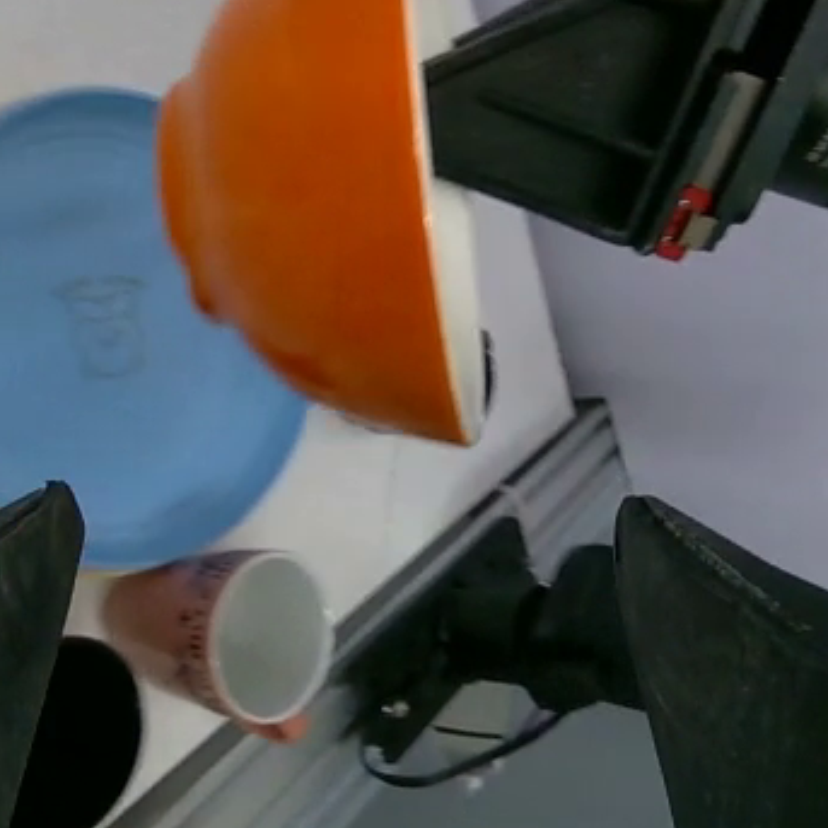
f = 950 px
Facing the lens head-on, would the pink mug be off to your left or right?
Answer:
right
To slide the pink mug toward the centre of the photo, which side of it should you push on, right or left?
Answer:
left
